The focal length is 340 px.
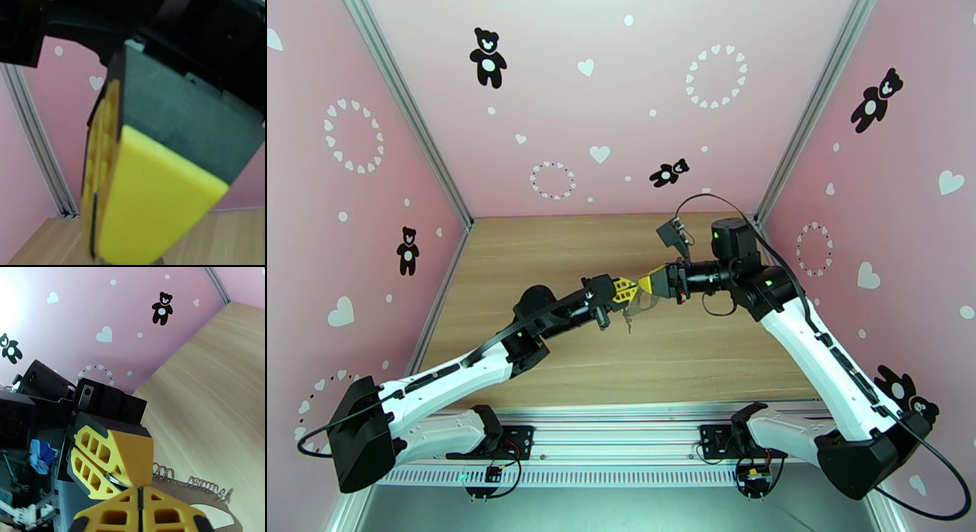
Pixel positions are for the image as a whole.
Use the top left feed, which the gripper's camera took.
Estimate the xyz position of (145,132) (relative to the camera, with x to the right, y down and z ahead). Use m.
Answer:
(0.004, 0.000, 0.096)

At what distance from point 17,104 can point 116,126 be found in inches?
31.74

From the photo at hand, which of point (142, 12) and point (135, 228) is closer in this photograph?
point (135, 228)

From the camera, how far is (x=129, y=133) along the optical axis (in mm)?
93

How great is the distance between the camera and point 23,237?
0.790 metres

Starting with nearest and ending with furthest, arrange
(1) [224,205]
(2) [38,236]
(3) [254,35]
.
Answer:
(3) [254,35]
(1) [224,205]
(2) [38,236]

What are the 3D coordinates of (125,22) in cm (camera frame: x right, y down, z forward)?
(-0.3, -5.1, 15.0)

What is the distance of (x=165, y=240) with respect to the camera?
9.3cm

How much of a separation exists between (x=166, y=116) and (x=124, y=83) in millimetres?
16

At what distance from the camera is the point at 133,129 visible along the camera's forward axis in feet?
0.311

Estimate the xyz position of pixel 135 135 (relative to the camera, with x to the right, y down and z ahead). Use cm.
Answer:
(0.1, 0.1, 9.4)

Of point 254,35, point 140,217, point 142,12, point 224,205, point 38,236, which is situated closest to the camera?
point 140,217

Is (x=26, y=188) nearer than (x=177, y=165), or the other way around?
(x=177, y=165)

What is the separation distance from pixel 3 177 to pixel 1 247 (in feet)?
0.553

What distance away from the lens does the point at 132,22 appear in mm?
149

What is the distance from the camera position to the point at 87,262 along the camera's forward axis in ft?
2.141

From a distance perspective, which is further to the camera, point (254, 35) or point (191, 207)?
point (254, 35)

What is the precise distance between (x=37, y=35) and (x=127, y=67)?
0.155 feet

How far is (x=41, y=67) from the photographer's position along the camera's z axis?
0.803 metres

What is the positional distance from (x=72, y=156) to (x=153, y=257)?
2.596 ft

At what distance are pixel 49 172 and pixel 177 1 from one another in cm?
82.5

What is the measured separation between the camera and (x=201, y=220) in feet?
2.173

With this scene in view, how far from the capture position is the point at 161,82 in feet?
0.362
